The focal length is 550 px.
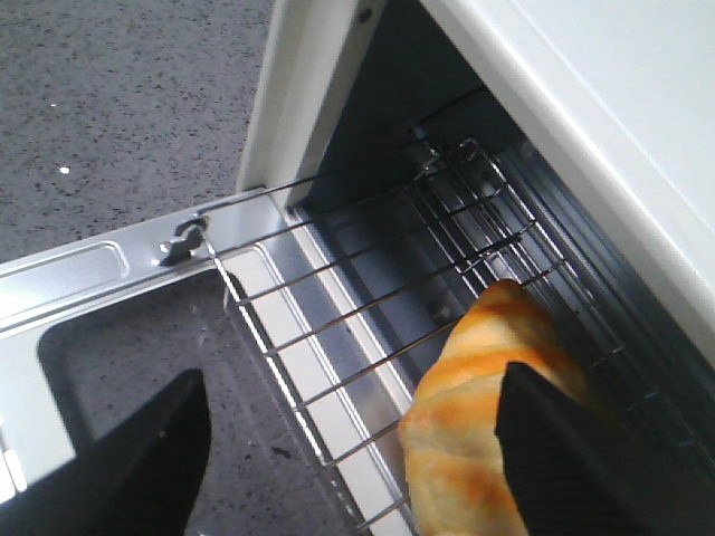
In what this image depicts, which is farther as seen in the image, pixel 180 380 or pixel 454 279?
pixel 454 279

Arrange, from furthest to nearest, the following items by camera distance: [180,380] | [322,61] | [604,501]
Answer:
1. [322,61]
2. [180,380]
3. [604,501]

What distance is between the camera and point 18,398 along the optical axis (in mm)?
203

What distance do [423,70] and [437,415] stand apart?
0.138 metres

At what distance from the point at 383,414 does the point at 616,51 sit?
0.169 metres

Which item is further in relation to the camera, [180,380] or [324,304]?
[324,304]

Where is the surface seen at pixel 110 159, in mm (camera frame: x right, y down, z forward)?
(-141, -55, 310)

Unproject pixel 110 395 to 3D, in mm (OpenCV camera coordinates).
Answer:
(-112, 62, 245)

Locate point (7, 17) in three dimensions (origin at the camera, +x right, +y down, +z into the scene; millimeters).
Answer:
(-216, -146, 335)

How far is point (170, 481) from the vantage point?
0.289 ft

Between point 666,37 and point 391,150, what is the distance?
0.142 m

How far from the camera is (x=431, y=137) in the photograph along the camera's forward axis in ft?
0.920

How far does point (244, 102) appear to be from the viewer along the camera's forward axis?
1.202 ft

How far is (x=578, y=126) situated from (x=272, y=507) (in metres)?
0.212

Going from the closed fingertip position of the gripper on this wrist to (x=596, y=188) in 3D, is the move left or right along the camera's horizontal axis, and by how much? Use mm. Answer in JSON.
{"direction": "right", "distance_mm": 51}

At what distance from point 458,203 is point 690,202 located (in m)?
0.201

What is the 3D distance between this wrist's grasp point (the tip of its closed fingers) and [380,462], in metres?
0.132

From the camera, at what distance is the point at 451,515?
17.0 cm

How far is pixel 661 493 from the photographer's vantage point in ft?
0.223

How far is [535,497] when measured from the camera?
9.8 centimetres

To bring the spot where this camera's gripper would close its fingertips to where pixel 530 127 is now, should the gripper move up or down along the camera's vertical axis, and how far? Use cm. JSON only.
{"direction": "up", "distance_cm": 6.3}

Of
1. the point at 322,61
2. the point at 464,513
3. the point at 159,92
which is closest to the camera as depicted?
the point at 464,513

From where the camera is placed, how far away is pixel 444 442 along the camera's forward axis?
17.8 centimetres

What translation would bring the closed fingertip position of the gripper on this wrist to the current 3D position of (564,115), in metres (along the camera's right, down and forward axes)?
(0.044, -0.063, 0.005)

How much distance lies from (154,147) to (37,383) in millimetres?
161

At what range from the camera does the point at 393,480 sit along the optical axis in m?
0.234
